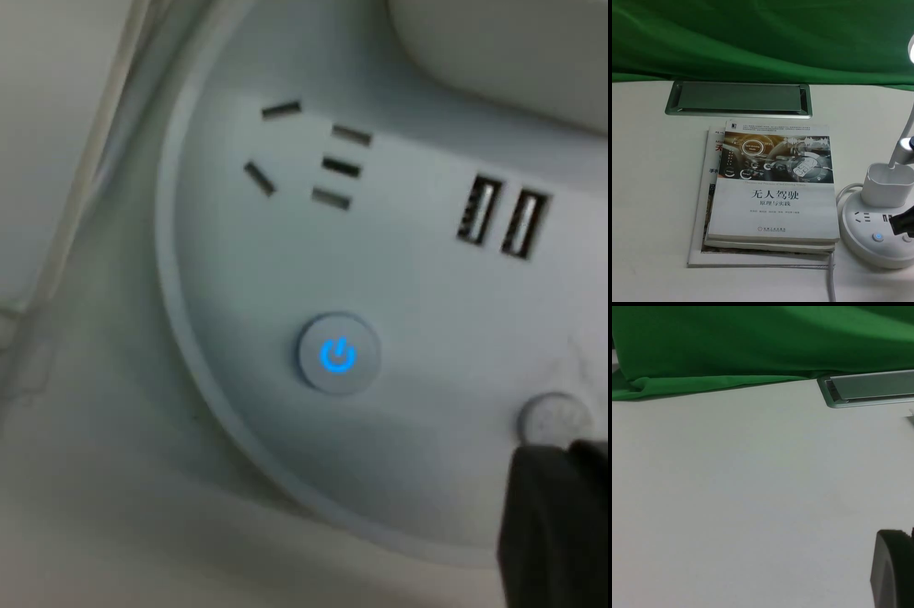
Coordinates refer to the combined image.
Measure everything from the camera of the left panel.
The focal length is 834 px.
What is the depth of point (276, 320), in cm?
16.0
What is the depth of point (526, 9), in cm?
11.2
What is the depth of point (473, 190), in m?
0.16
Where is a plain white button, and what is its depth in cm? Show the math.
Position in the image: (554, 418)
Endpoints: (518, 419), (593, 419)
Size in pixels = 593 - 518 = 75 px
True size: about 1.4 cm
Depth = focal length * true size / size in pixels = 834 * 1.4 / 75 = 15.6 cm
